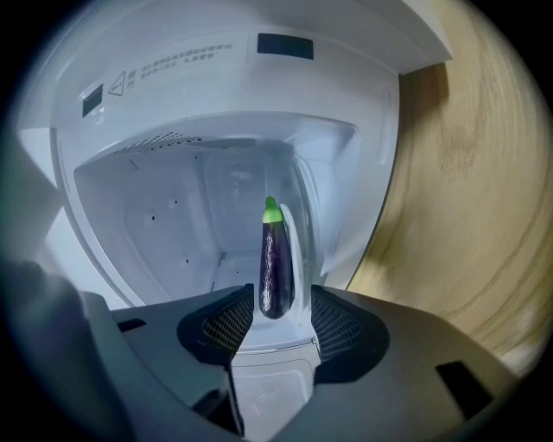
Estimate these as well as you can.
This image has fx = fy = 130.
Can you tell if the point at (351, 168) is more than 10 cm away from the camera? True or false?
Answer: false
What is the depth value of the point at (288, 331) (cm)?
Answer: The camera is 18.8 cm from the point at (288, 331).
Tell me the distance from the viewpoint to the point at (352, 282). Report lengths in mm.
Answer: The camera is 137 mm from the point at (352, 282).
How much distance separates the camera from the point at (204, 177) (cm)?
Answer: Close to 23.7 cm.
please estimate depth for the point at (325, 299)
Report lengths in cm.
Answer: Maybe 8.0 cm.
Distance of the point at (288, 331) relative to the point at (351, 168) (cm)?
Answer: 25.6 cm or so.
